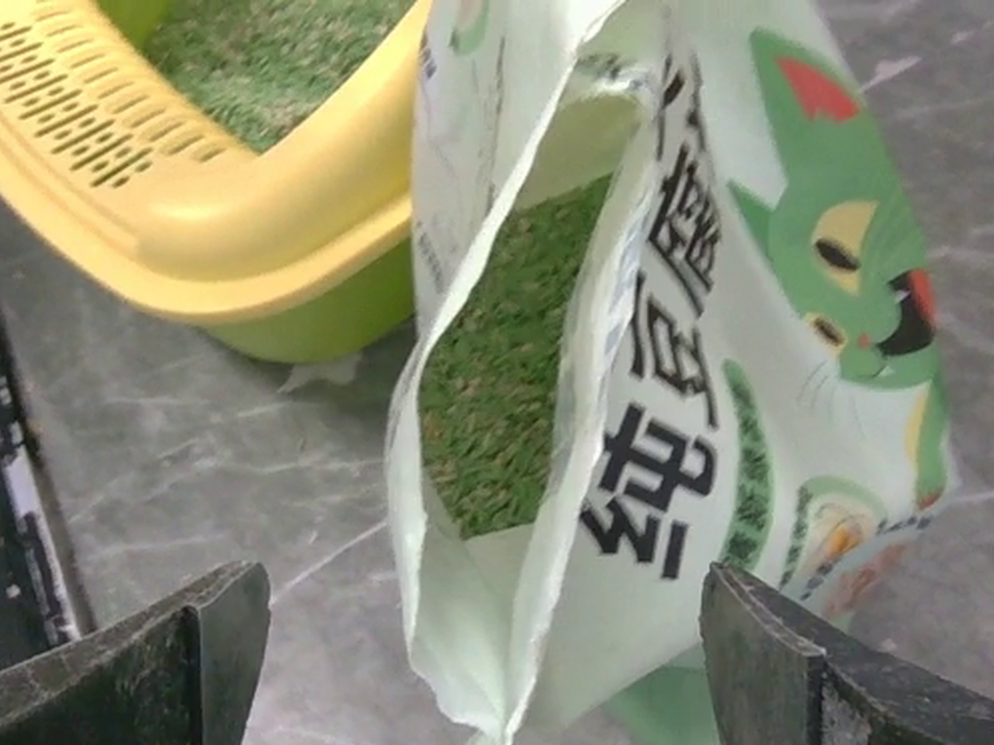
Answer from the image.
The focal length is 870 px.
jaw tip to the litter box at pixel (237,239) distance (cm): 18.6
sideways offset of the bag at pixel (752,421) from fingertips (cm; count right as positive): +5.9
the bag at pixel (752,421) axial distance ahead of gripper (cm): 5.4
